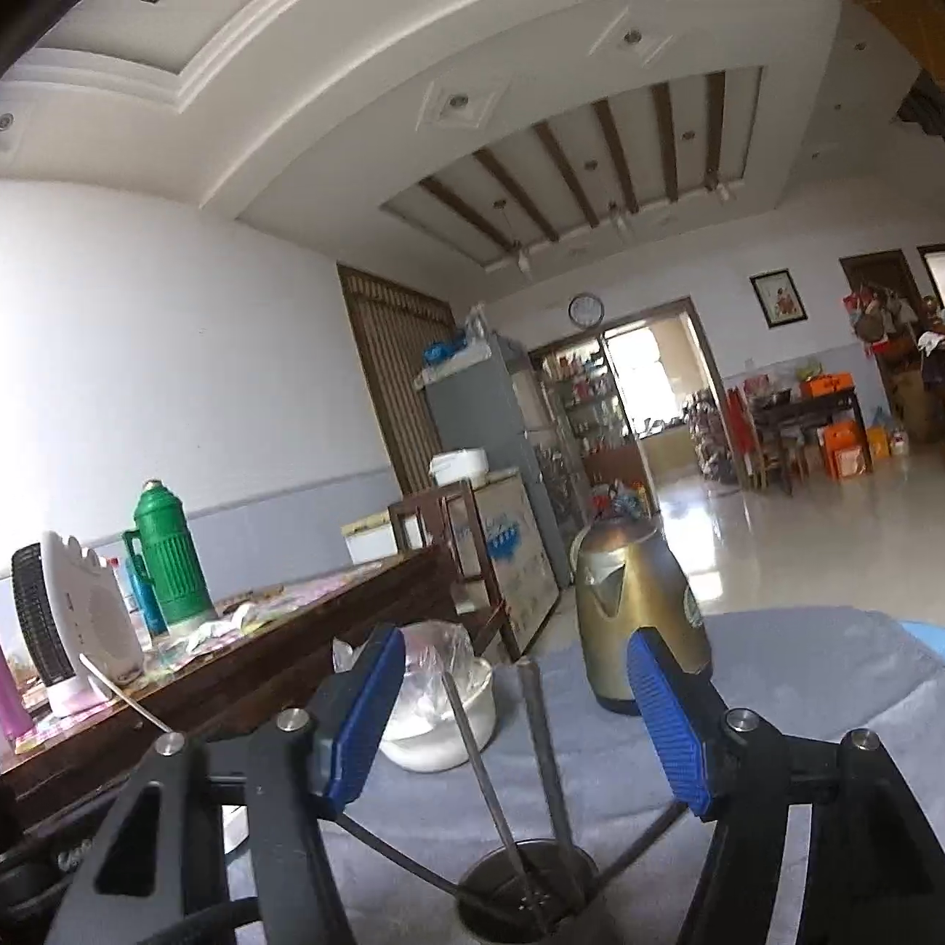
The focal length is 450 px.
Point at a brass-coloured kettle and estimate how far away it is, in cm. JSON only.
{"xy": [638, 611], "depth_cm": 44.3}
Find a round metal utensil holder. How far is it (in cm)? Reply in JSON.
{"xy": [525, 884], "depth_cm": 19.0}
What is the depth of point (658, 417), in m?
4.45
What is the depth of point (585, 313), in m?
4.17
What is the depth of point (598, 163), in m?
2.38
